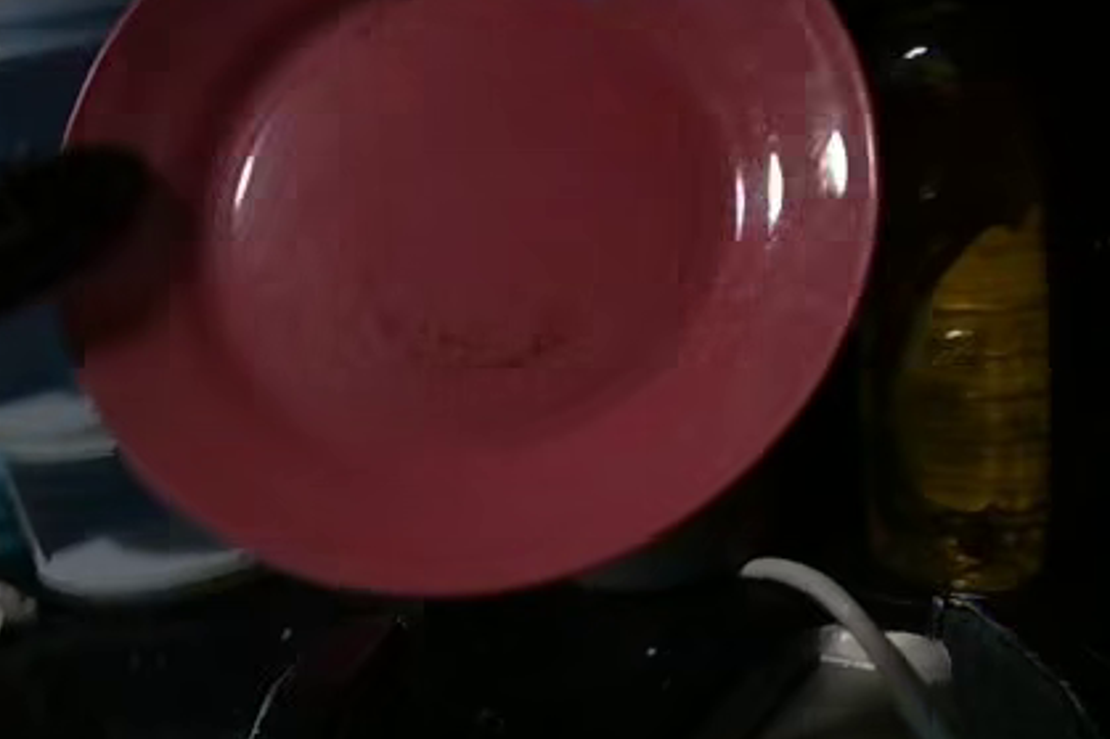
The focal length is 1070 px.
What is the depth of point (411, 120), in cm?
32.0
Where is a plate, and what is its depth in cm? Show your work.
Position in the image: (483, 276)
Opposite edges: (133, 227), (872, 227)
Span in pixels = 872 - 133 = 739 px
Real span ≈ 21.3 cm
Depth = focal length * real span / span in pixels = 1070 * 21.3 / 739 = 30.8 cm
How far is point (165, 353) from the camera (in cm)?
30.5
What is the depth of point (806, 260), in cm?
30.0
